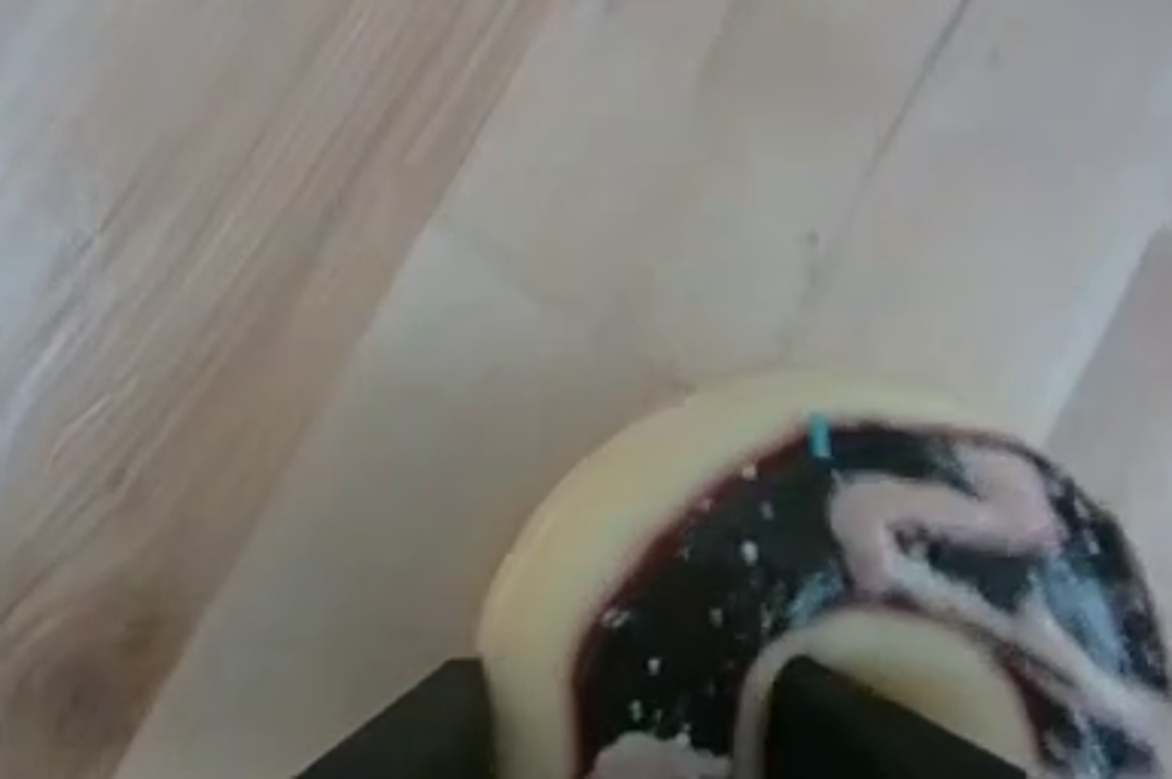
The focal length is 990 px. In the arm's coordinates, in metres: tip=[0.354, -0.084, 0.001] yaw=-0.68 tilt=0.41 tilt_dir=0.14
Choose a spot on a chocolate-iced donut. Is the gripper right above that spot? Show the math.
Chocolate-iced donut: pixel (686, 646)
Spot straight below the gripper: (636, 699)
Error right in the picture ≈ -0.002 m
Error up in the picture ≈ 0.009 m
Picture right, in the arm's axes = (cos(yaw), sin(yaw)) = (cos(-0.68), sin(-0.68)) = (0.778, -0.629)
Picture up, in the arm's axes = (-sin(yaw), cos(yaw)) = (0.629, 0.778)
Move = error right × picture right + error up × picture up = -0.002 × (0.778, -0.629) + 0.009 × (0.629, 0.778) = (0.004, 0.008) m
Target = tip + move = (0.354, -0.084) + (0.004, 0.008) = (0.358, -0.076) m
Length of the move = √(0.004² + 0.008²) = 0.009 m
Lined up (within 0.02 m)? 0.009 < 0.02, so yes
